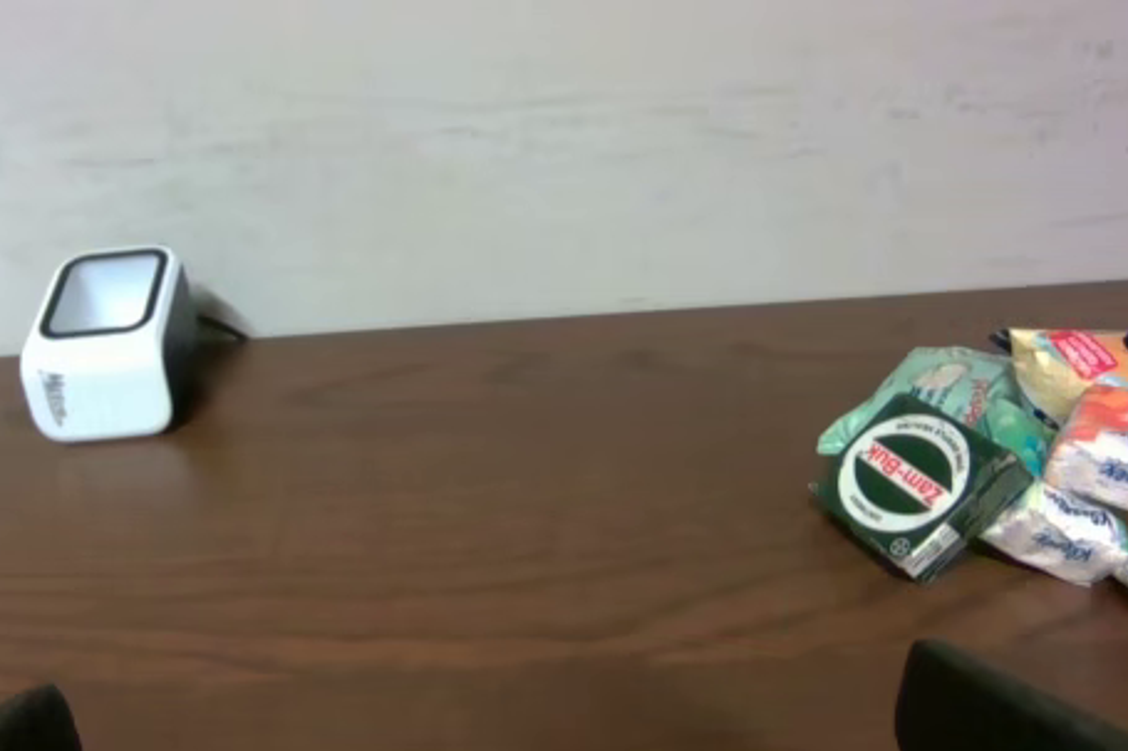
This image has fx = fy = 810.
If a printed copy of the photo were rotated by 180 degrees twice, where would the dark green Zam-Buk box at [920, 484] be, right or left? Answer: right
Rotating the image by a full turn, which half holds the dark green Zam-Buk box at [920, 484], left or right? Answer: right
